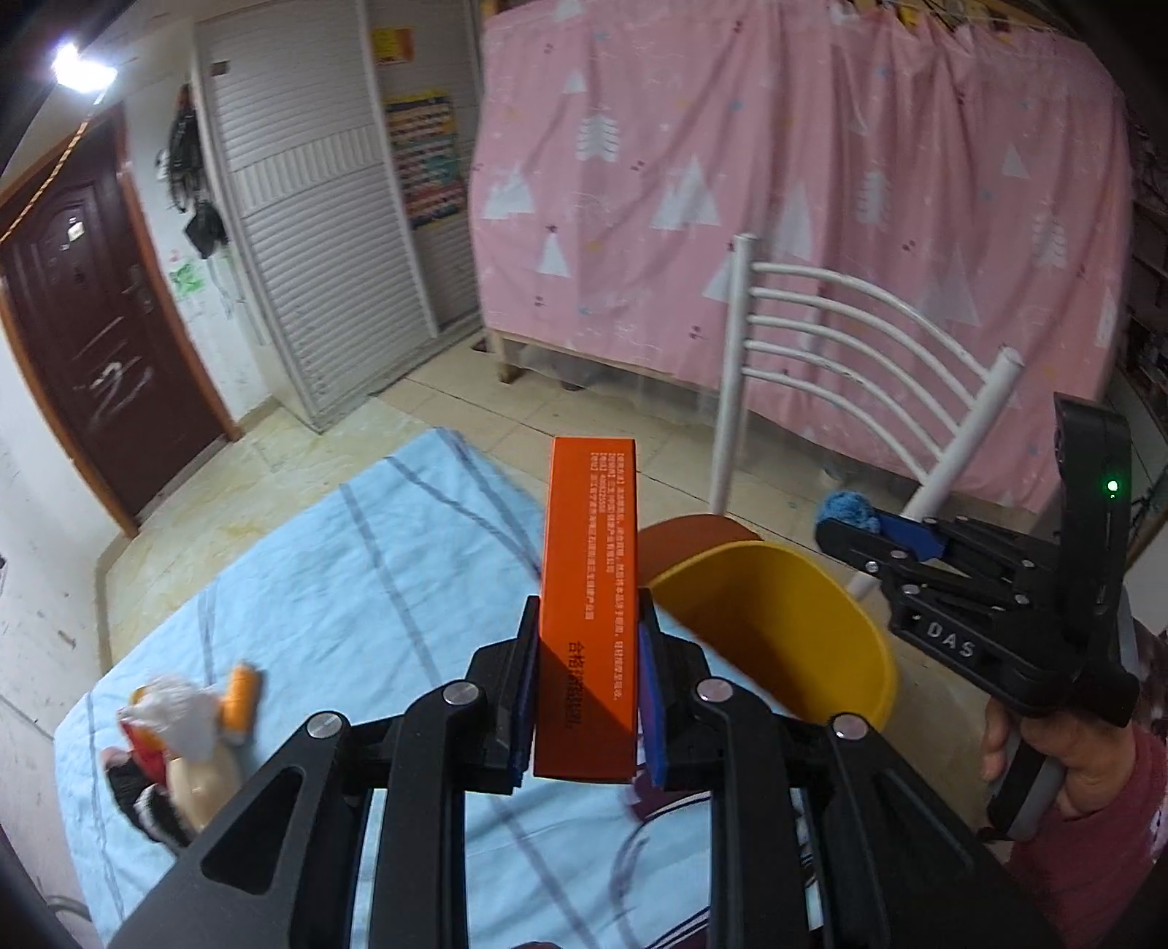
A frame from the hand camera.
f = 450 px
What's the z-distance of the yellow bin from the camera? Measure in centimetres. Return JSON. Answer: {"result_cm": 39.4}
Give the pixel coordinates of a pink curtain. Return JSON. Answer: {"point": [804, 182]}
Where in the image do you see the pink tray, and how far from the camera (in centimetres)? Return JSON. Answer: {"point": null, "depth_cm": null}
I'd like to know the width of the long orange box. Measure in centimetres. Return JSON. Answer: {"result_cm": 2.3}
